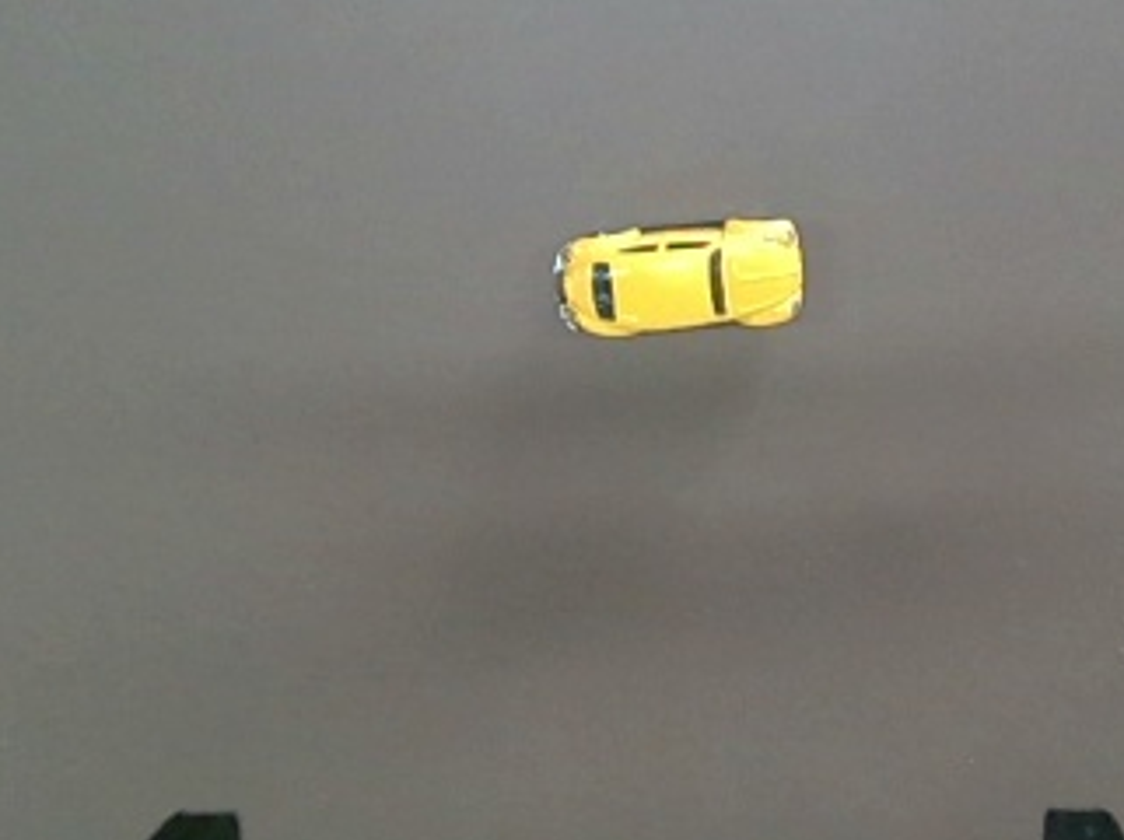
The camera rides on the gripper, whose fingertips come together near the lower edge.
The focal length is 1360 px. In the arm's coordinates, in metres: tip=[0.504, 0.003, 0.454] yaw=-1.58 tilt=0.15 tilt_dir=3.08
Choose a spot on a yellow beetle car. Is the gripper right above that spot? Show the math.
Yellow beetle car: pixel (726, 271)
Where the gripper would land: (716, 219)
Gap right in the picture ~ 0.005 m
Gap up in the picture ~ -0.018 m
Picture right, in the arm's axes = (cos(yaw), sin(yaw)) = (cos(-1.58), sin(-1.58)) = (-0.009, -1.000)
Picture up, in the arm's axes = (-sin(yaw), cos(yaw)) = (1.000, -0.009)
Move = gap right * picture right + gap up * picture up = 0.005 * (-0.009, -1.000) + (-0.018) * (1.000, -0.009) = (-0.018, -0.005) m
Goal = tip + move = (0.504, 0.003) + (-0.018, -0.005) = (0.486, -0.002) m
Distance to move = sqrt((-0.018)**2 + (-0.005)**2) = 0.019 m
Lined up (within 0.02 m)? 0.019 < 0.02, so yes
